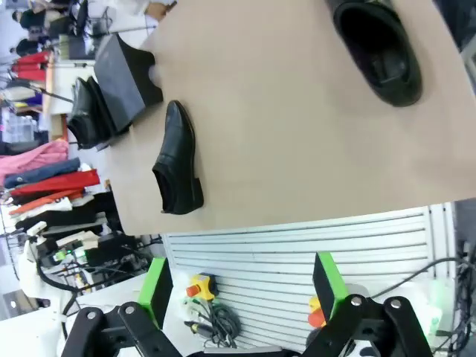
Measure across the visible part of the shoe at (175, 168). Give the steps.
Actual span ≈ 26.1 cm
Opposite edges: (167, 106), (182, 213)
Span in pixels = √((182 - 167)² + (213 - 106)²) = 108 px
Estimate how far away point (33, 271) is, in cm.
67.9
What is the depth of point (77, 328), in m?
0.081
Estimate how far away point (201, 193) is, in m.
0.640
